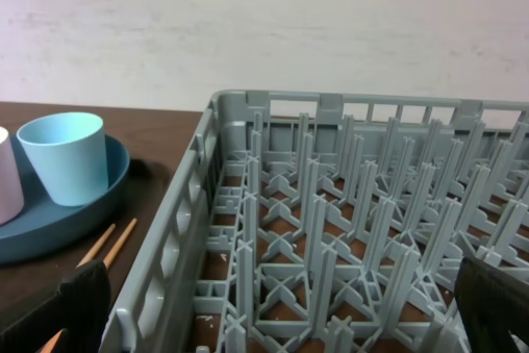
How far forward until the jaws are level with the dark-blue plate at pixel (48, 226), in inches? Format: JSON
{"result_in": 6}
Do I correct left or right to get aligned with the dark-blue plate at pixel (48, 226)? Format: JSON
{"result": "left"}
